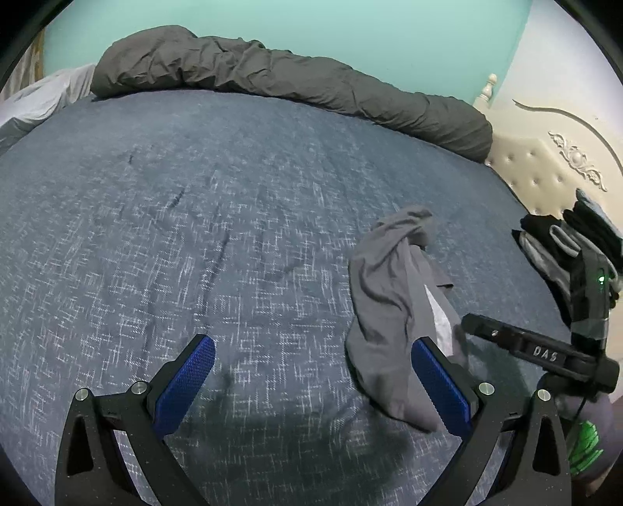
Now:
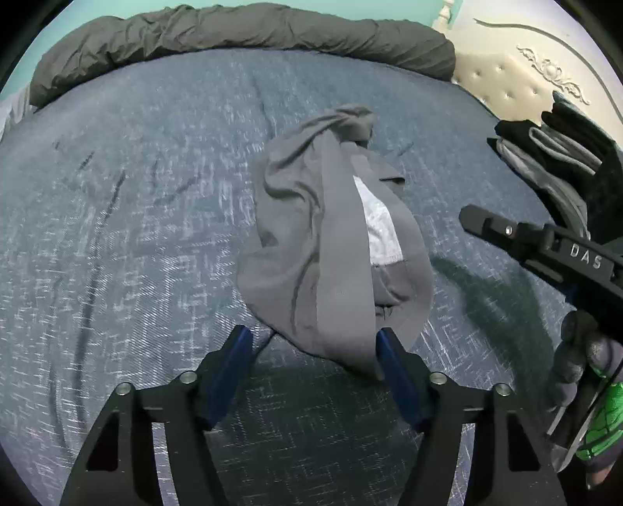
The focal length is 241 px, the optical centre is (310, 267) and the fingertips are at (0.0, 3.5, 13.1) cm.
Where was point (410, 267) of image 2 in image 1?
[455, 360]
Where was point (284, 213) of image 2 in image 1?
[384, 317]
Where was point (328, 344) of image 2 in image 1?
[408, 412]
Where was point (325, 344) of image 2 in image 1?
[406, 411]
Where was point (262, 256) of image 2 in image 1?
[372, 350]
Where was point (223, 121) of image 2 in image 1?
[314, 202]
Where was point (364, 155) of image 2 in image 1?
[427, 262]
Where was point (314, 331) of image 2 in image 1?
[400, 403]
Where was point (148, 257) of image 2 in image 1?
[263, 329]
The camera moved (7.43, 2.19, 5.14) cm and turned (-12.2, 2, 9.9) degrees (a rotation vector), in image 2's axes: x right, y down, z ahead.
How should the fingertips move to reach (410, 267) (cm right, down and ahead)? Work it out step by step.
Same point in image 1: (455, 360)
Lens distortion: too large to triangulate
Depth by eye ≈ 14.8 cm
Right of the camera ≈ 6.6 cm
Down from the camera ≈ 0.1 cm
Offset = (right, down, depth) - fingertips = (6.6, 0.1, 14.8) - (0.0, 3.5, 13.1) = (6.6, -3.4, 1.7) cm
Between the fingers? no
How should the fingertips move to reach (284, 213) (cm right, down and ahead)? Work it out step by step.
Same point in image 1: (384, 317)
Lens distortion: small
With the camera's turn undone = (384, 317) rotated by (12.2, -2, -9.9) degrees = (377, 253)
Shift in x = 377 - 284 = 93 px
Pixels from centre = 377 - 310 = 67 px
Depth = (focal length × move right - pixels from centre × move ahead) / shift = (241 × 7.43 - 67 × 5.14) / 93 = (1790.63 - 344.38) / 93 = 1446.25 / 93 = 15.6 cm
Right of the camera = (x - centre x) × depth / focal length = (284 - 310) × 15.6 / 241 = -1.7 cm
Down from the camera = (y - centre y) × depth / focal length = (213 - 267) × 15.6 / 241 = -3.5 cm
Offset = (right, down, depth) - fingertips = (-1.7, -3.5, 15.6) - (0.0, 3.5, 13.1) = (-1.7, -7.0, 2.5) cm
Between the fingers? no
